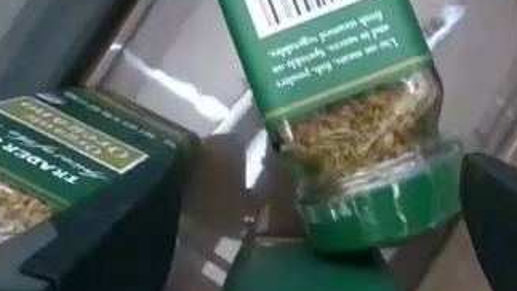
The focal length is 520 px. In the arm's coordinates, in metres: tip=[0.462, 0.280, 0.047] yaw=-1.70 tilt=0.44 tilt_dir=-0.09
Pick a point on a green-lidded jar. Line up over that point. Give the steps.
Green-lidded jar: at (341, 74)
Spot straight below the gripper: (315, 180)
Error right in the picture ~ 0.006 m
Error up in the picture ~ 0.023 m
Picture right, in the arm's axes = (cos(yaw), sin(yaw)) = (cos(-1.70), sin(-1.70)) = (-0.129, -0.992)
Picture up, in the arm's axes = (-sin(yaw), cos(yaw)) = (0.992, -0.129)
Move = error right * picture right + error up * picture up = 0.006 * (-0.129, -0.992) + 0.023 * (0.992, -0.129) = (0.022, -0.009) m
Target = tip + move = (0.462, 0.280) + (0.022, -0.009) = (0.484, 0.271) m
Distance to move = sqrt(0.022**2 + (-0.009)**2) = 0.024 m
Lined up before moving (within 0.02 m)? 0.024 >= 0.02, so no
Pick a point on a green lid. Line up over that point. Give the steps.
Green lid: at (370, 218)
Spot straight below the gripper: (315, 180)
Error right in the picture ~ 0.012 m
Error up in the picture ~ -0.009 m
Picture right, in the arm's axes = (cos(yaw), sin(yaw)) = (cos(-1.70), sin(-1.70)) = (-0.129, -0.992)
Picture up, in the arm's axes = (-sin(yaw), cos(yaw)) = (0.992, -0.129)
Move = error right * picture right + error up * picture up = 0.012 * (-0.129, -0.992) + (-0.009) * (0.992, -0.129) = (-0.010, -0.011) m
Target = tip + move = (0.462, 0.280) + (-0.010, -0.011) = (0.452, 0.269) m
Distance to move = sqrt((-0.010)**2 + (-0.011)**2) = 0.015 m
Lined up before moving (within 0.02 m)? 0.015 < 0.02, so yes
